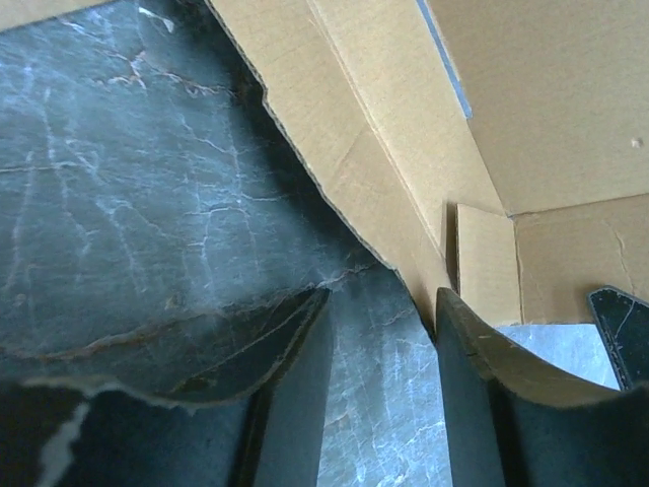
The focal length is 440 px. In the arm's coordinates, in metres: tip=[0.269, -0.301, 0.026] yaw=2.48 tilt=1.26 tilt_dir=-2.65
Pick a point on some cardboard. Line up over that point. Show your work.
Cardboard: pixel (620, 177)
Where the gripper would land: (383, 299)
Offset right in the picture ≈ 0.099 m
Offset up in the picture ≈ 0.057 m
Picture right, in the arm's axes = (cos(yaw), sin(yaw)) = (cos(2.48), sin(2.48)) = (-0.789, 0.614)
Picture up, in the arm's axes = (-sin(yaw), cos(yaw)) = (-0.614, -0.789)
Move = offset right × picture right + offset up × picture up = 0.099 × (-0.789, 0.614) + 0.057 × (-0.614, -0.789) = (-0.113, 0.016) m
Target = tip + move = (0.269, -0.301) + (-0.113, 0.016) = (0.156, -0.285) m
Length of the move = √((-0.113)² + 0.016²) = 0.114 m
Lined up to begin with (within 0.02 m)? 0.114 ≥ 0.02, so no
